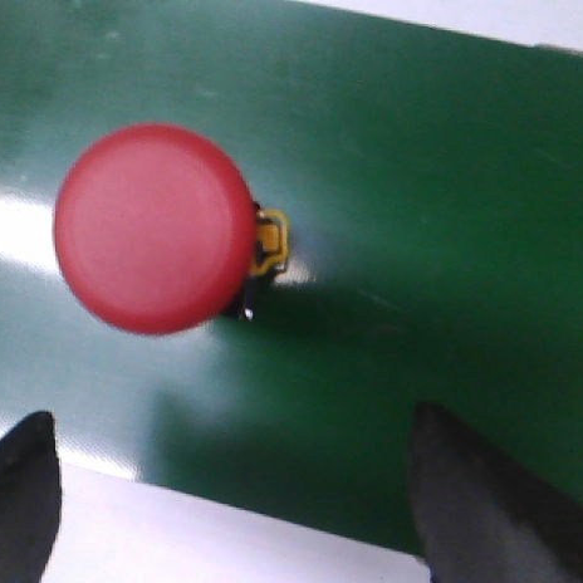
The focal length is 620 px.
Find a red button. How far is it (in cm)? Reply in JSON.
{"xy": [156, 212], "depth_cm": 8.7}
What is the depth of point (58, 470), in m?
0.111
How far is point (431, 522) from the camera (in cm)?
10.5
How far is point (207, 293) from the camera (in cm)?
8.7
